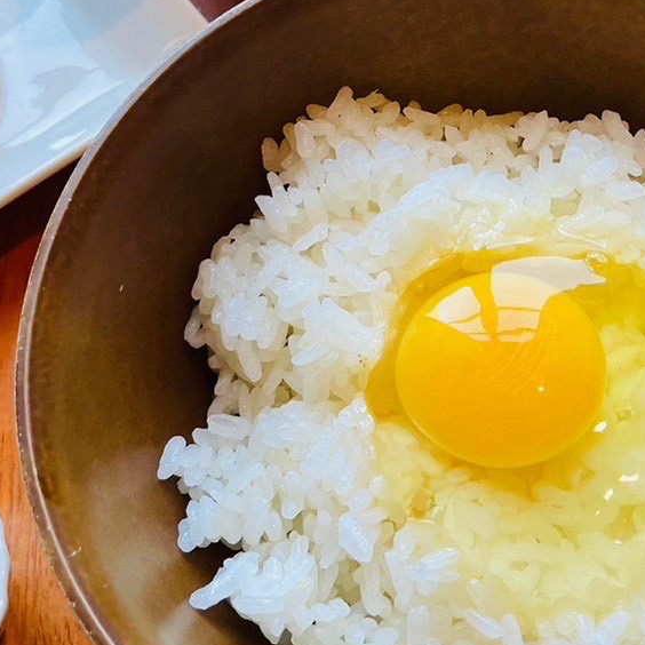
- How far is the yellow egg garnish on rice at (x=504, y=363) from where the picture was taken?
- 289 mm.
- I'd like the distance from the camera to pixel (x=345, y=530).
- 274 mm.
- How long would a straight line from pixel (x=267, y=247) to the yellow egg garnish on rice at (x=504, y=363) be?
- 54 mm.
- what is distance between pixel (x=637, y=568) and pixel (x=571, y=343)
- 43 mm.
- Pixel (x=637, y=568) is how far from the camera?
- 278 mm.
